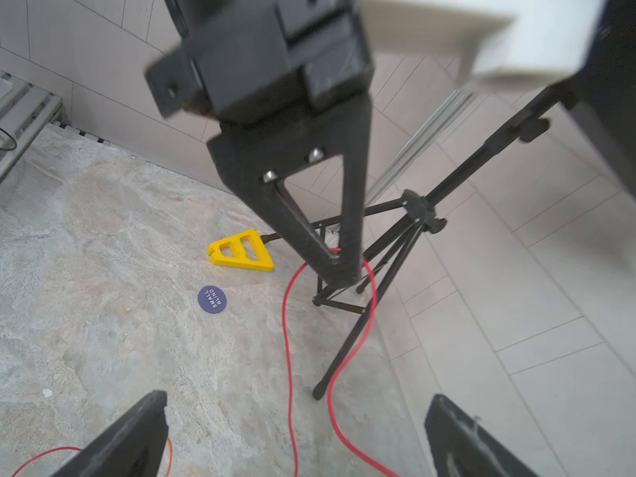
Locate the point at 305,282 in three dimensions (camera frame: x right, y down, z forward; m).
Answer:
(-0.034, 0.097, 0.618)

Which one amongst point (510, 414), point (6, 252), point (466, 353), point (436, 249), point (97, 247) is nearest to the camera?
point (6, 252)

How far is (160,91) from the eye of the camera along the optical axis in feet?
0.284

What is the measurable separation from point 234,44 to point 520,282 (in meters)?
0.580

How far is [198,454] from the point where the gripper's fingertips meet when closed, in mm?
316

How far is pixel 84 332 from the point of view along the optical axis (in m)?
0.302

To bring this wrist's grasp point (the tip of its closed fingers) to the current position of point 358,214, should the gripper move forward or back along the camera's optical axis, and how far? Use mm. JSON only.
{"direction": "forward", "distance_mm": 30}

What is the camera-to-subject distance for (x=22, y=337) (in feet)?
0.865

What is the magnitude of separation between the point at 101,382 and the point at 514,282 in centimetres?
64.9

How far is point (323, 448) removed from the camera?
40.6 centimetres

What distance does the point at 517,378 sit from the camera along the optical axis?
0.467 m

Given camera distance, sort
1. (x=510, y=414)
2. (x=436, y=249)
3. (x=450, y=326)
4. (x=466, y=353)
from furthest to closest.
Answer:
(x=436, y=249) > (x=450, y=326) > (x=466, y=353) > (x=510, y=414)

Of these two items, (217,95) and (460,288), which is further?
(460,288)

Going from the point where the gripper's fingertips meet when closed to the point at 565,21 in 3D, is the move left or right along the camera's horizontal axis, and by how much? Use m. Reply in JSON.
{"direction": "right", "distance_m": 0.081}

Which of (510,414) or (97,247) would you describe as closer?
(97,247)

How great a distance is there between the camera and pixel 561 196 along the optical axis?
495 millimetres

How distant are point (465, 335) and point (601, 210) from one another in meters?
0.274

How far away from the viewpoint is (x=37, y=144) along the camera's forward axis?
41.3cm

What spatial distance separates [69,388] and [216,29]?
37.5cm

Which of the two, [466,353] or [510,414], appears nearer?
[510,414]

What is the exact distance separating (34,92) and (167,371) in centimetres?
56.1

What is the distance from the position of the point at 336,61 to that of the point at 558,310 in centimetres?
55.0

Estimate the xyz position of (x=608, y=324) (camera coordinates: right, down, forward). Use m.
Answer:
(0.405, 0.114, 0.411)

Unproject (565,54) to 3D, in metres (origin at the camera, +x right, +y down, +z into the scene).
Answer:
(0.074, -0.052, 0.092)

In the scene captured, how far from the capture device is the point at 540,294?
1.564 ft

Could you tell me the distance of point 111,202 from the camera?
0.436 meters

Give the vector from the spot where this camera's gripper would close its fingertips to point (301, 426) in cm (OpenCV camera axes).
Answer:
(-1.9, 21.9, 31.2)
